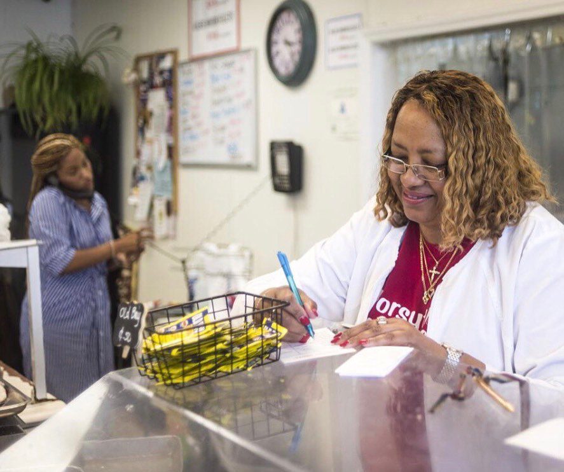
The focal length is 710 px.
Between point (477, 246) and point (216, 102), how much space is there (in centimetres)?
284

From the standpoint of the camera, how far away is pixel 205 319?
1227 mm

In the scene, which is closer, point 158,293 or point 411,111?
point 411,111

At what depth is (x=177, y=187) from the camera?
457 cm

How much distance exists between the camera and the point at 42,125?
15.0ft

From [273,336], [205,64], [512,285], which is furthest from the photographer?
[205,64]

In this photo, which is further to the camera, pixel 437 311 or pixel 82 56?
pixel 82 56

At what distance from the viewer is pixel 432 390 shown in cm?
102

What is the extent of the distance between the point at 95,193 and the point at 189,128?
1.01 m

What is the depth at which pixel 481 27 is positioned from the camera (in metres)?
2.81

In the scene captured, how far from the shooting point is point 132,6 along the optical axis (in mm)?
4805

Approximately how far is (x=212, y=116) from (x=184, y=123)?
0.31 m

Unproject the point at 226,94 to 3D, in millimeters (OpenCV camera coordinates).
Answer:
(-322, -813, 4078)

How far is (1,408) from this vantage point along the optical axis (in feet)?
4.85

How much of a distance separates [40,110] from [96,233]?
145 centimetres

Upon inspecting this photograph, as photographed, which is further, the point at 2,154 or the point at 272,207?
the point at 2,154

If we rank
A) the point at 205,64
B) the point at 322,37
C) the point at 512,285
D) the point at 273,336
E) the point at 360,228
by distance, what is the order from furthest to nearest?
the point at 205,64, the point at 322,37, the point at 360,228, the point at 512,285, the point at 273,336

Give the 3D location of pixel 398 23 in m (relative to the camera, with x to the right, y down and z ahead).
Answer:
(0.49, -0.89, 2.99)

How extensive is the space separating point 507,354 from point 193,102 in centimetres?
324

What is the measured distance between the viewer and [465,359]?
1.28m

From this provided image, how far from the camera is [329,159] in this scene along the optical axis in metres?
3.48

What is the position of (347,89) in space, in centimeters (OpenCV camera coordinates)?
(31, -69, 333)

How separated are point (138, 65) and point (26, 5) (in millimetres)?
1193
